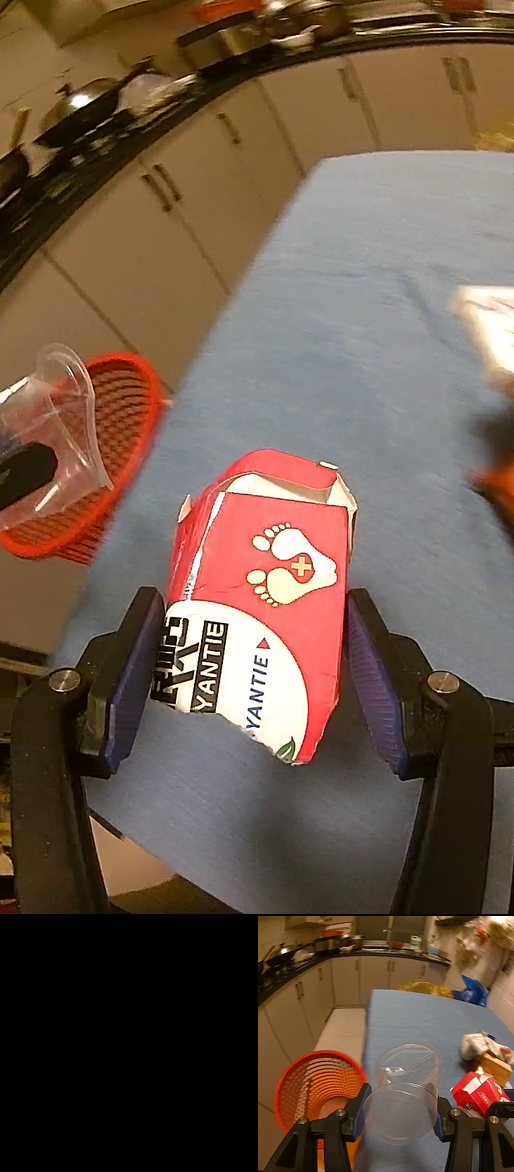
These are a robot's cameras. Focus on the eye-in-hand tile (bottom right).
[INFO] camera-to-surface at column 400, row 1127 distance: 3 in.
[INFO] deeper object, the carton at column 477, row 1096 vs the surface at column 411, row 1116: The carton at column 477, row 1096.
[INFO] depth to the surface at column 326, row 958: 44 in.
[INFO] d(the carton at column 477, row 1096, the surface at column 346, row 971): 68 in.
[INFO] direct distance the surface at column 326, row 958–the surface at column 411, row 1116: 62 in.
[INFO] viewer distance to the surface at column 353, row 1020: 64 in.
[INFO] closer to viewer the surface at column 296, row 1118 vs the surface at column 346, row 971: The surface at column 296, row 1118.
